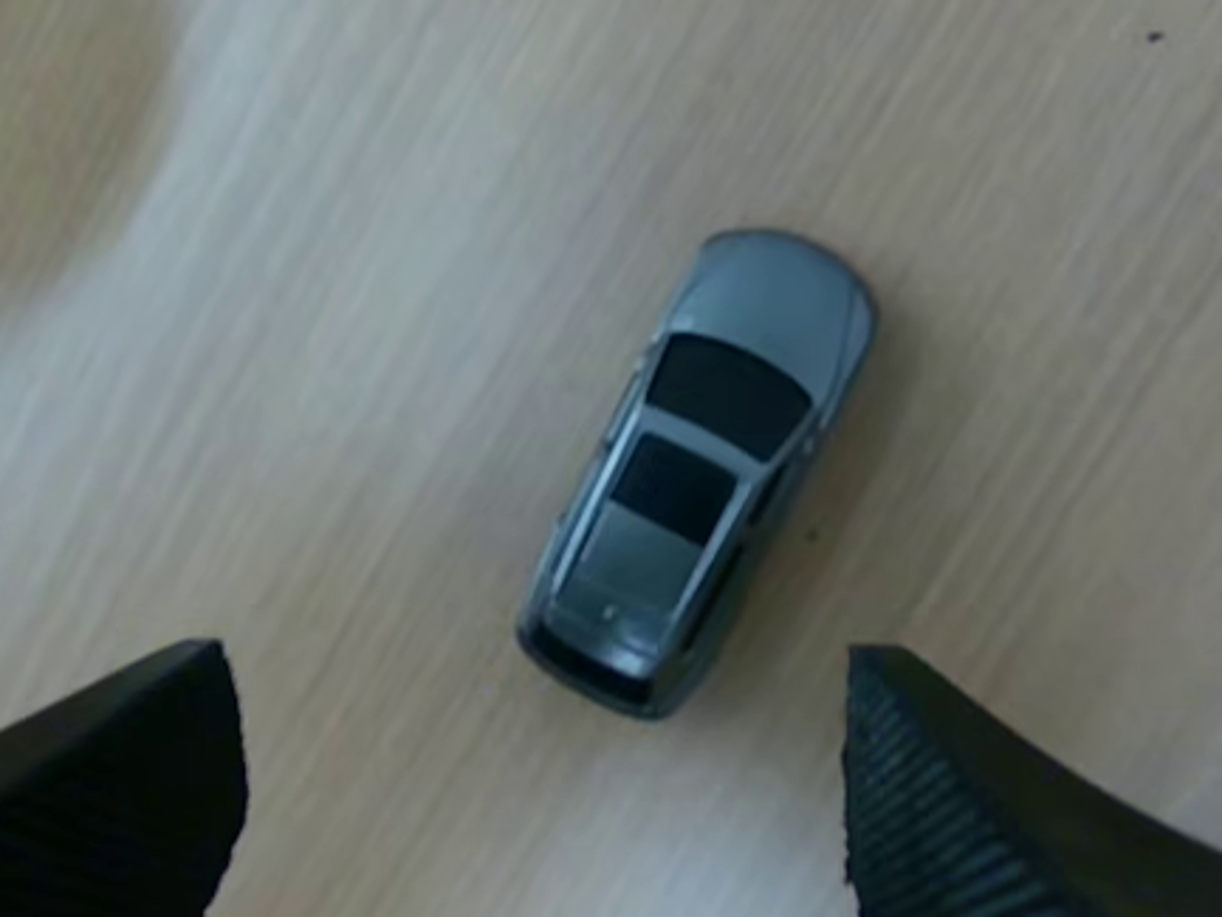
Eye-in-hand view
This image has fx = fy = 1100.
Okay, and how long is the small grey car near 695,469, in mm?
64mm
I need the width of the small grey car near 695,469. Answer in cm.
2.5cm
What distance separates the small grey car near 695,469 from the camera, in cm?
13.4cm
